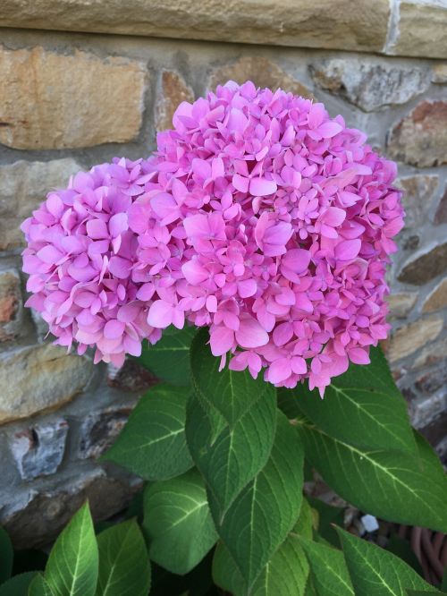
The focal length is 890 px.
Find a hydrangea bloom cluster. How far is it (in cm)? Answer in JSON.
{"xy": [229, 240], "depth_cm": 57.3}
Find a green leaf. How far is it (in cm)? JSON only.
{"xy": [266, 506], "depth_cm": 72.6}
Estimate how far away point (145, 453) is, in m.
0.80
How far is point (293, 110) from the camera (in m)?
0.62
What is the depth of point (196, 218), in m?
0.57
